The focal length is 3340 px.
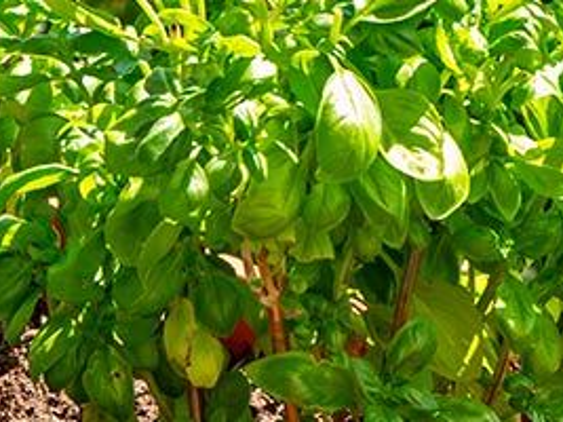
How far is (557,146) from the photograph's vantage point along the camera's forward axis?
111 cm

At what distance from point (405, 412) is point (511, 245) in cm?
7

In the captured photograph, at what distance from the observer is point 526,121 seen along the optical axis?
1148mm

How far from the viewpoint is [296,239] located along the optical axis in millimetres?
1071

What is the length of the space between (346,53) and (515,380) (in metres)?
0.15

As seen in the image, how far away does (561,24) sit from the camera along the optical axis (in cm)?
117

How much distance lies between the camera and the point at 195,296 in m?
1.14

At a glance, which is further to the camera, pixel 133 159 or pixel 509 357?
pixel 509 357

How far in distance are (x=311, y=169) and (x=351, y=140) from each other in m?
0.05

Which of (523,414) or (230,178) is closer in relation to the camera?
(230,178)

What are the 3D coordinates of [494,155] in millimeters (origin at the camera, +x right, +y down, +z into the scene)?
(71, -19, 1119)

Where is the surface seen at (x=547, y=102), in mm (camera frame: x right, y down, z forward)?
(89, -36, 1118)

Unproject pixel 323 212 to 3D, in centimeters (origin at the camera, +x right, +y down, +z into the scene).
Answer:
(1, 0, 106)

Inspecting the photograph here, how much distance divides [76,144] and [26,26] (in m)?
0.13

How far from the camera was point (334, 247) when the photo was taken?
115 cm

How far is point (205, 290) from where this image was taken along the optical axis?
44.7 inches

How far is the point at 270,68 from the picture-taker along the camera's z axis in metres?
1.06

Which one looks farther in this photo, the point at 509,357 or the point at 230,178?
the point at 509,357

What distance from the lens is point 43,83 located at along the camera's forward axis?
117cm

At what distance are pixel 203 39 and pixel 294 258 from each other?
0.09 meters

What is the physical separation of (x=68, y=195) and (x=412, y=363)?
13cm
